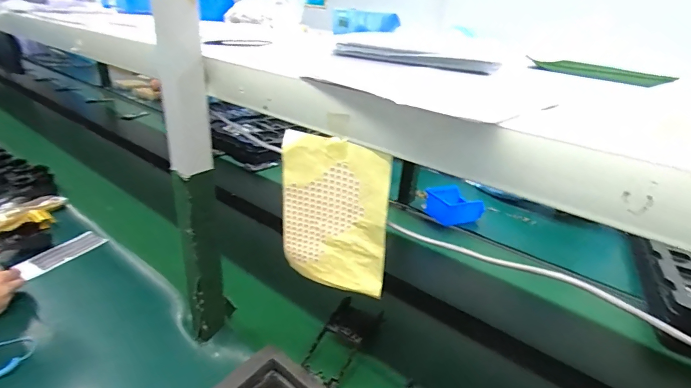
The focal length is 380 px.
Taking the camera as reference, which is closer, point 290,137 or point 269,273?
point 290,137

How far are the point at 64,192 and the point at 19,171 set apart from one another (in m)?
0.144

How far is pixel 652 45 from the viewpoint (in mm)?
1290

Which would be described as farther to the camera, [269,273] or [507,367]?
[269,273]

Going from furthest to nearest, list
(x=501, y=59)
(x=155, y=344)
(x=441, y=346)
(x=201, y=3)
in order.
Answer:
(x=501, y=59), (x=201, y=3), (x=441, y=346), (x=155, y=344)

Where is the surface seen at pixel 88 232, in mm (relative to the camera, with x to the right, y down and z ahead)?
(-609, 92, 912)

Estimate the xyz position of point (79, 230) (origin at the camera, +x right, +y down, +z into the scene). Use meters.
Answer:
(-0.640, 0.089, 0.924)

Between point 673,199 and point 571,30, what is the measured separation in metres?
1.262

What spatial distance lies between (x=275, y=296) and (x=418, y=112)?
24.11 inches

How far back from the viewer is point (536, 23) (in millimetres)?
1209

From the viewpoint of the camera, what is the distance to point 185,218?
546mm

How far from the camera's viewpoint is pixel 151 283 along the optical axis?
771 mm

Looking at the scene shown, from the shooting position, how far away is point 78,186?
1.155 meters

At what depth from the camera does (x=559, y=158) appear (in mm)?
261

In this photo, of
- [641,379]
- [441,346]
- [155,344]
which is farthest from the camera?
[641,379]

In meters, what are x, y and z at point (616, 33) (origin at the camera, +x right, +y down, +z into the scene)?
(0.888, -0.527, 1.261)

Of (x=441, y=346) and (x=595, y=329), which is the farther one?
(x=595, y=329)

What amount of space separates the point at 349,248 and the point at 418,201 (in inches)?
28.96

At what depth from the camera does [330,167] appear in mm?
397

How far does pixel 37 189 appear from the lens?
1067 mm

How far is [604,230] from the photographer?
116.6 cm

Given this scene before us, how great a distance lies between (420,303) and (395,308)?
0.220 feet

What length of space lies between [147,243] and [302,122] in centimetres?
97.2
